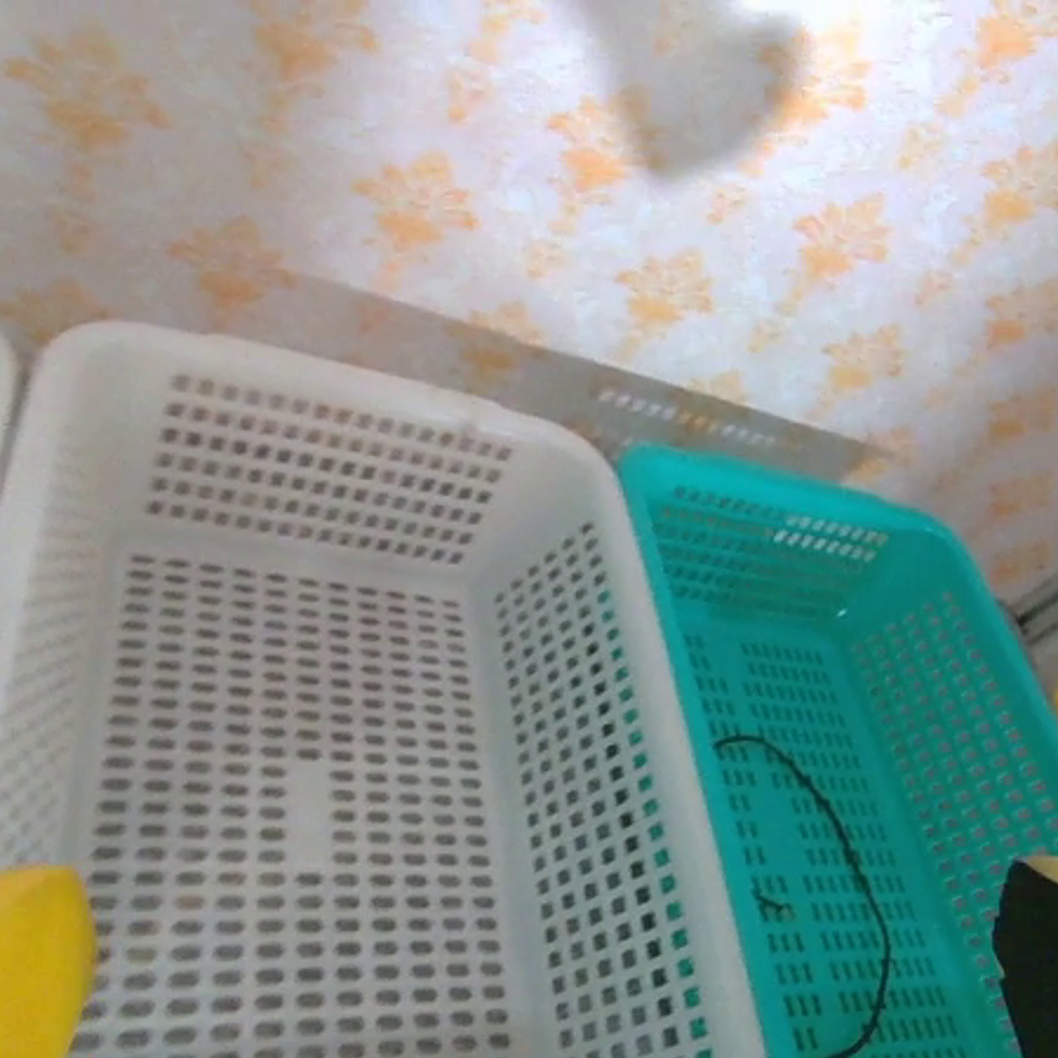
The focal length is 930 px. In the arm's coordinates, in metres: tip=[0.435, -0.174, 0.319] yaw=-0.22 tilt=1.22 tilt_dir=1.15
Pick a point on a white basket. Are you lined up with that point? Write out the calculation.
White basket: at (332, 706)
Going straight down, the gripper lands: below the image
Offset right in the image ~ 0.043 m
Offset up in the image ~ 0.199 m
Image right, in the arm's axes = (cos(yaw), sin(yaw)) = (cos(-0.22), sin(-0.22)) = (0.976, -0.218)
Image up, in the arm's axes = (-sin(yaw), cos(yaw)) = (0.218, 0.976)
Move = offset right * image right + offset up * image up = 0.043 * (0.976, -0.218) + 0.199 * (0.218, 0.976) = (0.085, 0.185) m
Target = tip + move = (0.435, -0.174) + (0.085, 0.185) = (0.520, 0.011) m
Distance to move = sqrt(0.085**2 + 0.185**2) = 0.204 m
Lined up (within 0.02 m)? 0.204 >= 0.02, so no
